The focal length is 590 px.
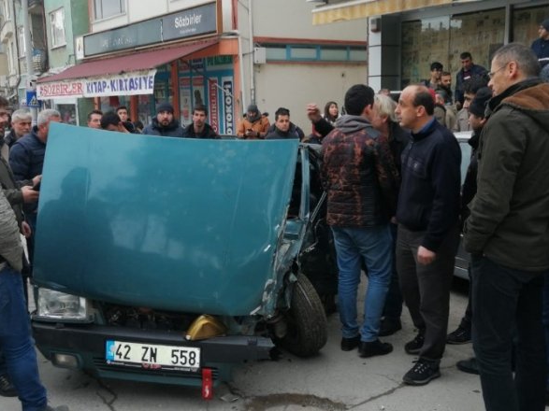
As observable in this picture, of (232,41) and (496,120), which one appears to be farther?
(232,41)

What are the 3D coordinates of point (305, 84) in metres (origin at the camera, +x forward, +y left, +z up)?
(14.67, -0.75, 2.98)

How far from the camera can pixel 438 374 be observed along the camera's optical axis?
4043mm

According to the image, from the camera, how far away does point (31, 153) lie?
5.04 m

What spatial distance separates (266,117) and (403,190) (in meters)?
7.54

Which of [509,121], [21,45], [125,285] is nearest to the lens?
[509,121]

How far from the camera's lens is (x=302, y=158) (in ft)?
14.6

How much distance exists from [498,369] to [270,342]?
3.98 feet

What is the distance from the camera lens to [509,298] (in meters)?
2.92

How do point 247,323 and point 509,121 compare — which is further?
point 247,323

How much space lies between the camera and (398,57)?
11985 millimetres

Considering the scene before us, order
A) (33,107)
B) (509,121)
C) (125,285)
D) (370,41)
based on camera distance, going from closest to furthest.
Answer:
(509,121) → (125,285) → (370,41) → (33,107)

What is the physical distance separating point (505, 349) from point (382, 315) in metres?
2.02

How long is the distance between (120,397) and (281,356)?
122 centimetres

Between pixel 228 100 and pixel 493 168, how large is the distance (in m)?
12.2

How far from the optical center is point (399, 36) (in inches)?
471

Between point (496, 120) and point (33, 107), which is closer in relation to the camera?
point (496, 120)

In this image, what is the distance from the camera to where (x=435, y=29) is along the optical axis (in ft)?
37.1

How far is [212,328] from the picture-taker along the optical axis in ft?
11.2

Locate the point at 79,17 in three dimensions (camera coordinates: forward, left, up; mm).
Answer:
(21532, 7225, 7007)

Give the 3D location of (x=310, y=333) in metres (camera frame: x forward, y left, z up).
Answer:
(4.13, -0.24, -0.88)

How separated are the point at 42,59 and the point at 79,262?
24094 millimetres

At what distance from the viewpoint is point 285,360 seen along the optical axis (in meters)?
4.33
